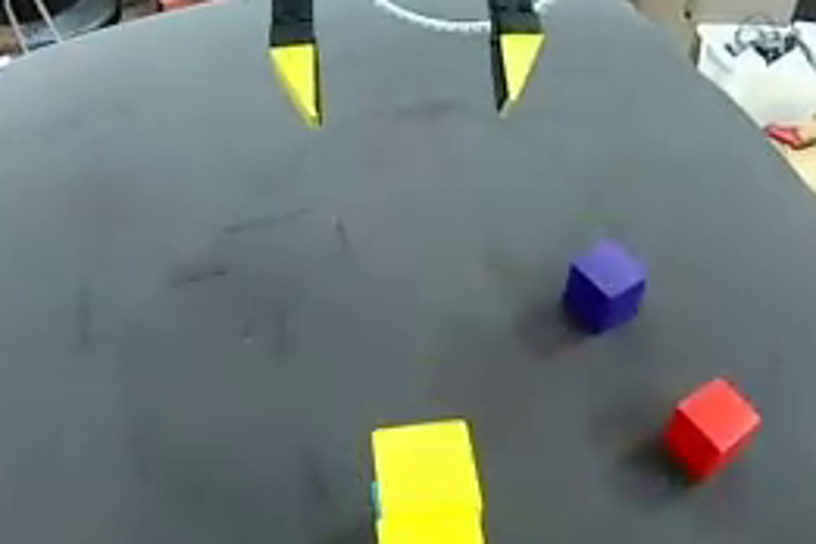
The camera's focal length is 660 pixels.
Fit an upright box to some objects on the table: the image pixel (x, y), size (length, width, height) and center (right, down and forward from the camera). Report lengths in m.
purple cube: [604, 286]; [0.036, 0.034, 0.031]; [0.103, 0.011, 0.337] m

